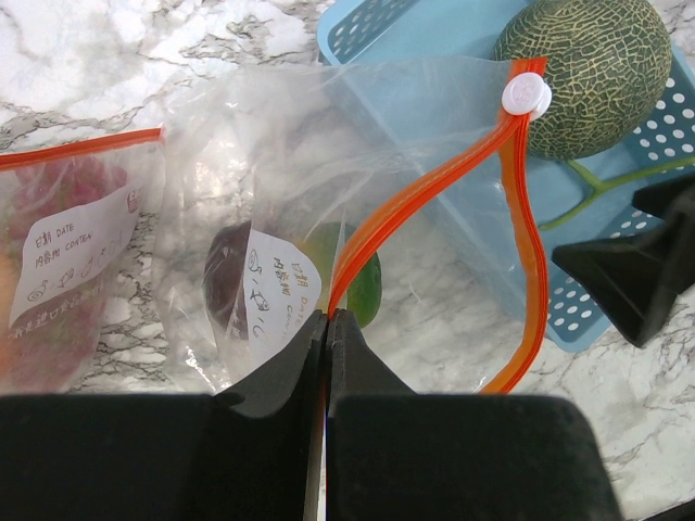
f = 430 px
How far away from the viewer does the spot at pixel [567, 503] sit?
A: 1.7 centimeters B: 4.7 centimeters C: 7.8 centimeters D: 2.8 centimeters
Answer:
D
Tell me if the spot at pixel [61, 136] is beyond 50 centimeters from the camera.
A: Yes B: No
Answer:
B
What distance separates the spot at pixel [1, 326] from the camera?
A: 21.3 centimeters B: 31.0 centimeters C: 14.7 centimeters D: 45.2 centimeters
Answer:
A
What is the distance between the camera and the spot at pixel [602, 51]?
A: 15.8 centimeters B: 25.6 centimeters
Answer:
B
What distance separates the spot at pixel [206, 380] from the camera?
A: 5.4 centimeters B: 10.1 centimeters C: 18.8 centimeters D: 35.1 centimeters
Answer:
D
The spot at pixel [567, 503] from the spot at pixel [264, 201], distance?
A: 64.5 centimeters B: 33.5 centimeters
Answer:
B
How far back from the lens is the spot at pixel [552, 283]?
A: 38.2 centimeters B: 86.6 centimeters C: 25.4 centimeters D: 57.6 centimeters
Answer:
A
